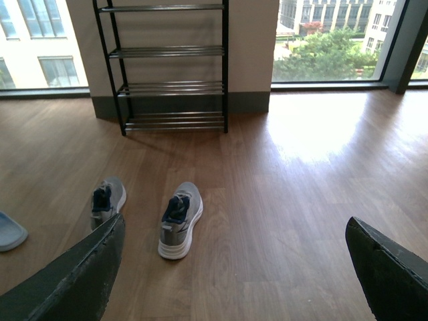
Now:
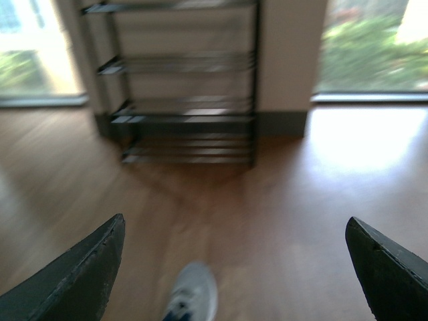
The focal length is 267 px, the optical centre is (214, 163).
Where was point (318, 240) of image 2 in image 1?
[251, 255]
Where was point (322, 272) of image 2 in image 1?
[258, 285]
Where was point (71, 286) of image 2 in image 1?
on the gripper
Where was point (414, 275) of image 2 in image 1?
on the gripper
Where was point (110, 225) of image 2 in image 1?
on the gripper
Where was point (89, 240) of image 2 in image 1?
on the gripper
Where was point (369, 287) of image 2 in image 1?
on the gripper
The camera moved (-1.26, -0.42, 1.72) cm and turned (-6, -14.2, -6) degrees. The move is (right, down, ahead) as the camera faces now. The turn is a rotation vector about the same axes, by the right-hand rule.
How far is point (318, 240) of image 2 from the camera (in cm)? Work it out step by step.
Same point in image 1: (251, 255)
Lens distortion: small
With the camera's turn undone = (251, 255) rotated by (6, 14.2, 6) degrees = (311, 236)
Parallax in x = 311 - 318 = -7 px, too small to triangulate
Depth by eye ~ 65.8 cm
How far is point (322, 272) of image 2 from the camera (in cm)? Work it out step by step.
Same point in image 1: (258, 285)
Lens distortion: small
With the camera's turn undone = (258, 285) rotated by (6, 14.2, 6) degrees = (314, 267)
Parallax in x = 314 - 322 = -8 px, too small to triangulate
Depth by eye ~ 59.3 cm
